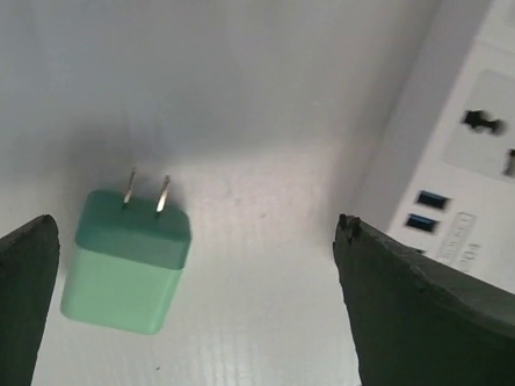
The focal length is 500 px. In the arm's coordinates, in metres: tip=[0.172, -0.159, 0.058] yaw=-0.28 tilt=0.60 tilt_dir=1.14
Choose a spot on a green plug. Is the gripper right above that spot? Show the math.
Green plug: pixel (135, 230)
Where the gripper would land: (182, 175)
Offset right in the image ≈ -0.019 m
Offset up in the image ≈ -0.013 m
Image right, in the arm's axes = (cos(yaw), sin(yaw)) = (cos(-0.28), sin(-0.28)) = (0.961, -0.276)
Image up, in the arm's axes = (-sin(yaw), cos(yaw)) = (0.276, 0.961)
Move = offset right · image right + offset up · image up = -0.019 · (0.961, -0.276) + (-0.013) · (0.276, 0.961) = (-0.022, -0.007) m
Goal = tip + move = (0.172, -0.159) + (-0.022, -0.007) = (0.150, -0.166) m
Length of the move = √((-0.022)² + (-0.007)²) = 0.023 m
Lined up (within 0.02 m)? 0.023 ≥ 0.02, so no
